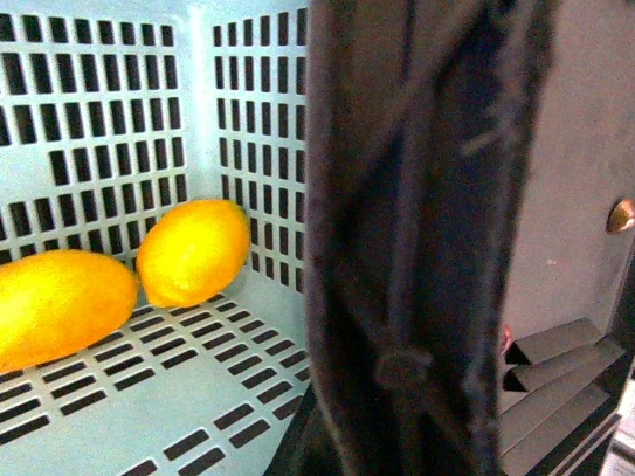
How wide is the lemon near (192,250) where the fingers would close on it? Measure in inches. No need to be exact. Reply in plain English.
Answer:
The breadth of the lemon near (192,250) is about 3 in.
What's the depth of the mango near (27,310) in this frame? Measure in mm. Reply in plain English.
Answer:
The distance from the camera to the mango near (27,310) is 240 mm.
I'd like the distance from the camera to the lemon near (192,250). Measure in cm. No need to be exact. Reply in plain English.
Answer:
Measured from the camera, the lemon near (192,250) is 29 cm away.
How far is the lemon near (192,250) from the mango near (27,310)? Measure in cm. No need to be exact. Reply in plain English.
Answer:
The vector from the lemon near (192,250) to the mango near (27,310) has a length of 9 cm.
